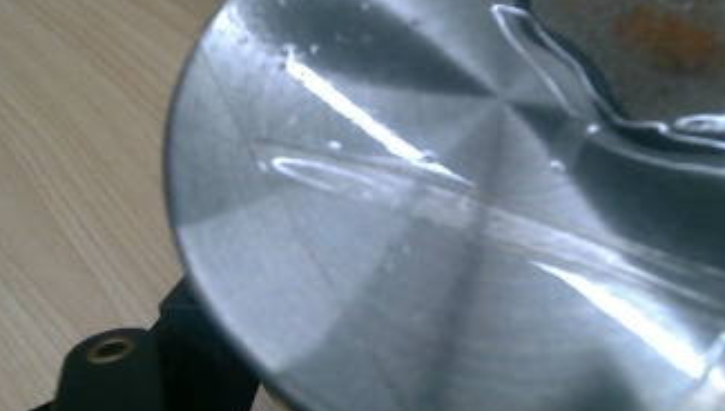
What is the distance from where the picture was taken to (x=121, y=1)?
0.243 meters

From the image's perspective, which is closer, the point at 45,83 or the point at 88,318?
the point at 88,318

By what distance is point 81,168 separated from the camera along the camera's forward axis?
0.198m

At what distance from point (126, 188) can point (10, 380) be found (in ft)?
0.248

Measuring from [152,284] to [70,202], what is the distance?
51 mm

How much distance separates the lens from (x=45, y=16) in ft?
0.776

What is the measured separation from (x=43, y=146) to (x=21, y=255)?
47 mm

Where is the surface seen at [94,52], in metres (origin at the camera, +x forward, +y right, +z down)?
(0.227, -0.123, -0.070)

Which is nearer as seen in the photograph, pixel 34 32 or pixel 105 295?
pixel 105 295

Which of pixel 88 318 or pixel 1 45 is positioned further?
pixel 1 45

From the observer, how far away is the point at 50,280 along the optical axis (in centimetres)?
17.9

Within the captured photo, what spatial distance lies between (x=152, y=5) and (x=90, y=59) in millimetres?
42

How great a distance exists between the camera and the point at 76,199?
0.628 ft

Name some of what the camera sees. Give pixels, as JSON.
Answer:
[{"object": "lid", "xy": [500, 211]}]

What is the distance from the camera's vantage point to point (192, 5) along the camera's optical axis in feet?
0.797

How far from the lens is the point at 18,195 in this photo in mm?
194

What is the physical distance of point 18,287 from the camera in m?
0.179

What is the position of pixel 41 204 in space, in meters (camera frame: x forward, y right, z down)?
(0.192, -0.124, 0.000)
